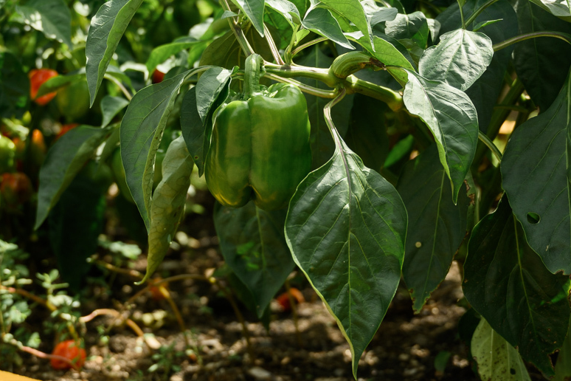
Q1. Grasp planning: width of the small green pepper seen at (x=260, y=144)? No need to be exact.
A1. 5 cm.

Q2. Grasp planning: width of the dark green leaf seen at (x=349, y=241)? No need to be exact.
A2. 6 cm.

Q3. Could you tell me how long the dark green leaf seen at (x=349, y=241) is in the real world? No need to be exact.
A3. 13 cm.

